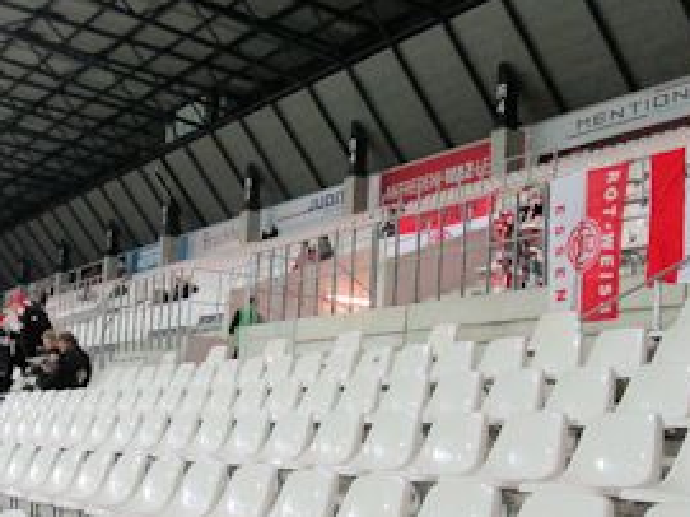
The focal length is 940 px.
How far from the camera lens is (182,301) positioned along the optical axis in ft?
31.7

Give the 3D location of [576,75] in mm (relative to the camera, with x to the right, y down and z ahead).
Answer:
(3420, -2692, 13944)

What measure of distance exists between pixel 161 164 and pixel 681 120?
12.8 meters

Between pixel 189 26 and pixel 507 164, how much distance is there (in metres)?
6.37

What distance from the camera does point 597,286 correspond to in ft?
18.4

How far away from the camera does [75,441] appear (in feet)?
21.0

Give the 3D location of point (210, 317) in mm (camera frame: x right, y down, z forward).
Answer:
(-1523, 669, 10565)

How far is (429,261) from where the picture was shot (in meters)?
7.48

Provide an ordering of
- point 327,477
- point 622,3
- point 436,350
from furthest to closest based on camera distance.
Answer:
point 622,3, point 436,350, point 327,477

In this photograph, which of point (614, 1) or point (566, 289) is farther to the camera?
point (614, 1)

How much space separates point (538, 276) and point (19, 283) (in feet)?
81.4

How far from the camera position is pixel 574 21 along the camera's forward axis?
536 inches

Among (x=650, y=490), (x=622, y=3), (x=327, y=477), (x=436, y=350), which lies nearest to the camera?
(x=650, y=490)

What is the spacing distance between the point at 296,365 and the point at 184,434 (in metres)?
1.02

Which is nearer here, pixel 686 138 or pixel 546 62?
pixel 686 138

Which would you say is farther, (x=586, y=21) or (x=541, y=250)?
(x=586, y=21)

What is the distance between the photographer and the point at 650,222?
567cm

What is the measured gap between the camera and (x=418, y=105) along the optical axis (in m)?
16.2

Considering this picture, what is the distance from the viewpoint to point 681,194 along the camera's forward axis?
18.2ft

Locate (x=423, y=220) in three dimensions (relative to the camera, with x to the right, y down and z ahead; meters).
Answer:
(0.66, -0.31, 7.81)

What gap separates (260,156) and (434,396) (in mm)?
15414

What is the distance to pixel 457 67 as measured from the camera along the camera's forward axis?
50.1 ft

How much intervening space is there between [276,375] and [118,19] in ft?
39.4
